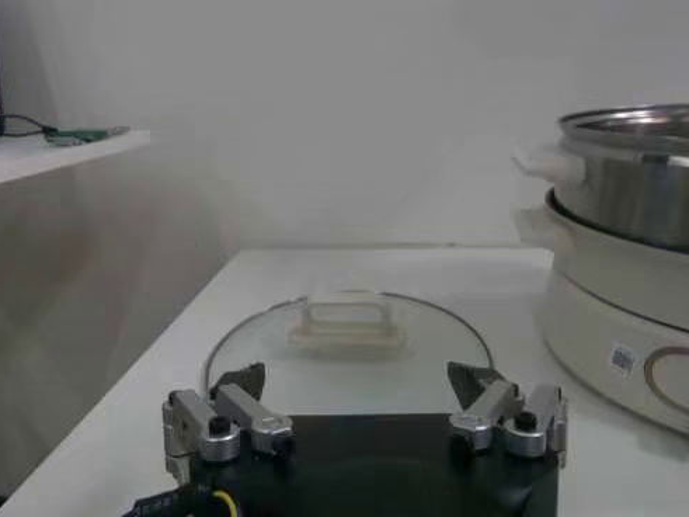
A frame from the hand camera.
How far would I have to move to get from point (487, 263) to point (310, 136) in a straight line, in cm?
around 33.1 cm
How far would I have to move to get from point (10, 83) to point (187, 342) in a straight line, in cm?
around 59.2 cm
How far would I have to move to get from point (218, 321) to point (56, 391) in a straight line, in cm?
around 69.4 cm
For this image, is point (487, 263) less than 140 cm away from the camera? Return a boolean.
true
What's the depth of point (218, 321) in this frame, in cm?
around 55.8 cm
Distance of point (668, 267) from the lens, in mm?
around 313 mm
